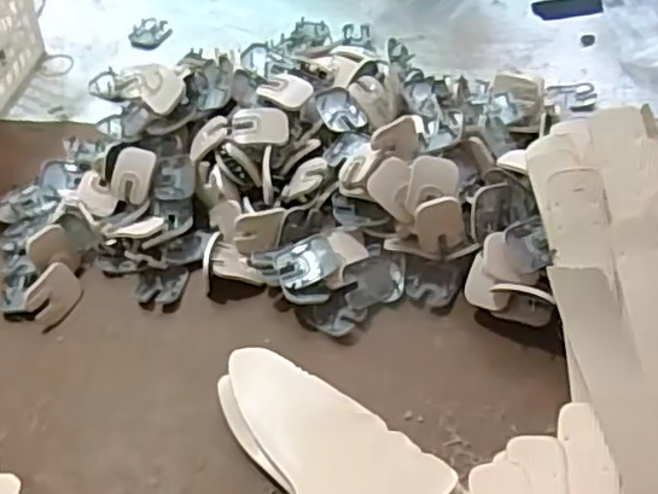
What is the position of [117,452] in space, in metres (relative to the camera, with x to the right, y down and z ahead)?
(-0.125, 0.122, 0.430)

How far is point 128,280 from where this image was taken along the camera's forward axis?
0.51 meters

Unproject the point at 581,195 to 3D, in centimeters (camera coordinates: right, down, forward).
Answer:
(15.4, -3.1, 45.3)

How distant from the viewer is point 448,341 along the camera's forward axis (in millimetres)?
474

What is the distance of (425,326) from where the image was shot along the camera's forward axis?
1.580 feet

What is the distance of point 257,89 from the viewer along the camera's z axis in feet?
1.79

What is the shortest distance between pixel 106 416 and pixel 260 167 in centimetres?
19.4

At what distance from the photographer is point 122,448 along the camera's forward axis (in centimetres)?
43.1

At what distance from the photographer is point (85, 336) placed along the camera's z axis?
480 mm

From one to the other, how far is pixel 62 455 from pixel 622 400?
32.4 centimetres

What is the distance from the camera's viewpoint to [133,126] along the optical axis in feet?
1.80

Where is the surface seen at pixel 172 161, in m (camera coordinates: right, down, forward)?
(-0.113, -0.061, 0.533)

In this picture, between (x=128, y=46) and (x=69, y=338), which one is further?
(x=128, y=46)

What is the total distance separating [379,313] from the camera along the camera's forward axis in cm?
48.8

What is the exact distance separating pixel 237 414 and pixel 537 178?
235 millimetres

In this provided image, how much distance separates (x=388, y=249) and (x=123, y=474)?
8.65 inches

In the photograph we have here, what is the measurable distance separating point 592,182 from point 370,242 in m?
0.15

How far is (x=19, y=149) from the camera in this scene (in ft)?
1.99

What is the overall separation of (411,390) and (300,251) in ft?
0.38
